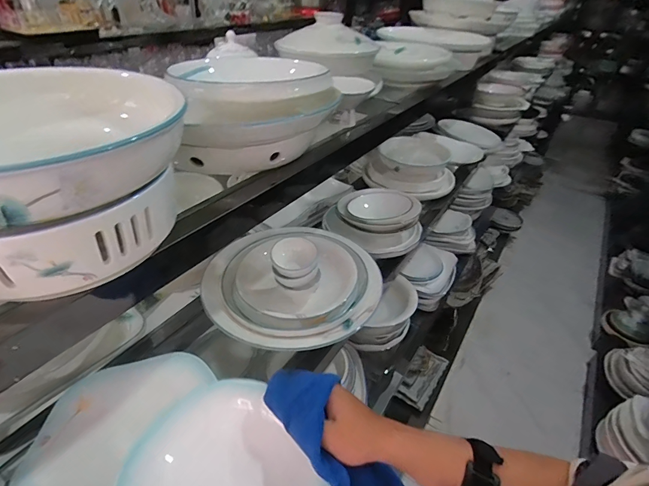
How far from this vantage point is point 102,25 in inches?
70.33

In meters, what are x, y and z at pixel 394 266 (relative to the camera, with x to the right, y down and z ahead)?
(0.245, 0.080, 1.274)

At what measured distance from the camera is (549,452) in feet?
5.417

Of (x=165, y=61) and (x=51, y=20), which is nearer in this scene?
(x=51, y=20)

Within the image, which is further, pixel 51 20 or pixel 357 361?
pixel 51 20

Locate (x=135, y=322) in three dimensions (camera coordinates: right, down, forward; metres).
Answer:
(-0.393, 0.164, 0.758)

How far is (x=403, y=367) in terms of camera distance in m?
1.597

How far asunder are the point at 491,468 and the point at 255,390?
278mm

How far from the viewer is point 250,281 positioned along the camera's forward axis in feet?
2.476

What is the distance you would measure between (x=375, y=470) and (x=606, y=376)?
165.4 cm

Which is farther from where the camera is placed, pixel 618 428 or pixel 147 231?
pixel 618 428

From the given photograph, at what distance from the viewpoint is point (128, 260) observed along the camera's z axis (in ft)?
1.167

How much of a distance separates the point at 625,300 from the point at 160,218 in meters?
2.386

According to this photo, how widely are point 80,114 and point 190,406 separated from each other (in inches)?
14.12

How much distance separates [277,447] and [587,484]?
317mm

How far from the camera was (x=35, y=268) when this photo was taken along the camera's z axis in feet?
0.992

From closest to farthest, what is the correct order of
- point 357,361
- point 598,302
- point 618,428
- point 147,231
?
point 147,231 < point 357,361 < point 618,428 < point 598,302

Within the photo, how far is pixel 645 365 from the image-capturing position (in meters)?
1.532

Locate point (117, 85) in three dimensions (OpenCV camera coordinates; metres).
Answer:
(-0.238, -0.181, 0.420)

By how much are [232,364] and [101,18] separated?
181.1 cm

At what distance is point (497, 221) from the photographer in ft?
8.147

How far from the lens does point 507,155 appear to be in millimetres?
2046

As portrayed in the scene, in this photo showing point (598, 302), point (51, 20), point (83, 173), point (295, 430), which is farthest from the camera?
point (598, 302)
